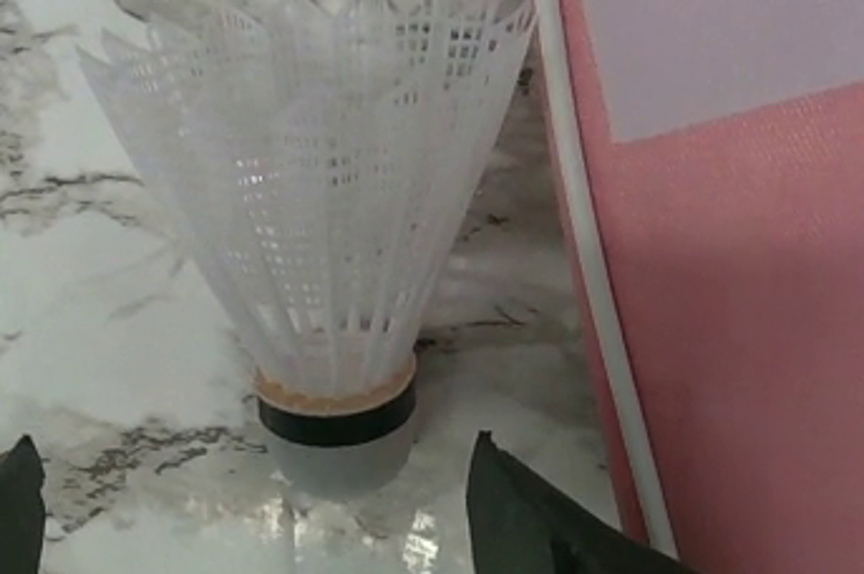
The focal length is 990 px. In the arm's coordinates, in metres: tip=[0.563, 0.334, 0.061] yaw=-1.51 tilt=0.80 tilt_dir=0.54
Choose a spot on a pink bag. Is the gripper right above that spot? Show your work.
Pink bag: pixel (842, 112)
Spot straight below the gripper: (283, 454)
Offset right in the picture ≈ 0.075 m
Offset up in the picture ≈ 0.051 m
Picture right, in the arm's axes = (cos(yaw), sin(yaw)) = (cos(-1.51), sin(-1.51)) = (0.061, -0.998)
Picture up, in the arm's axes = (-sin(yaw), cos(yaw)) = (0.998, 0.061)
Move = offset right · picture right + offset up · picture up = 0.075 · (0.061, -0.998) + 0.051 · (0.998, 0.061) = (0.055, -0.072) m
Goal = tip + move = (0.563, 0.334) + (0.055, -0.072) = (0.618, 0.262) m
Length of the move = √(0.055² + (-0.072)²) = 0.091 m
Lined up (within 0.02 m)? 0.091 ≥ 0.02, so no
